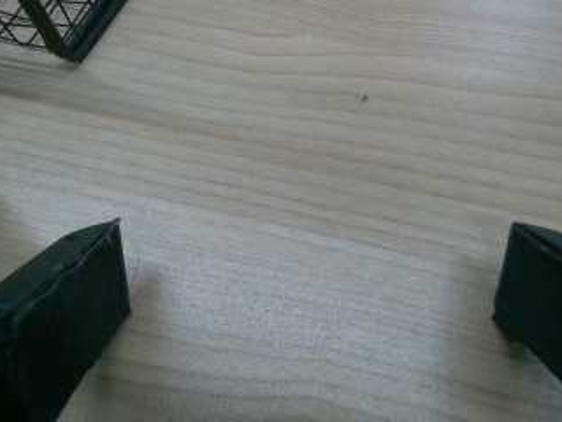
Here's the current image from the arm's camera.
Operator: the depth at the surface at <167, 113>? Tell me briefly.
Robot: Around 0.124 m.
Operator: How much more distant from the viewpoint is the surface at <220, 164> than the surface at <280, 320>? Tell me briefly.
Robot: 0.020 m more distance.
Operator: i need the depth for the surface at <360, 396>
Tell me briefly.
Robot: Looks like 0.087 m.
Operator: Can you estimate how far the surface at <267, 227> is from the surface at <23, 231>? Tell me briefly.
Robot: That's roughly 0.068 m.
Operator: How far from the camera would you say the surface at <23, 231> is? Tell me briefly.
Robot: Somewhere near 0.105 m.
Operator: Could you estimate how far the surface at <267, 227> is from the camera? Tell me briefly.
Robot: It's 0.106 m away.
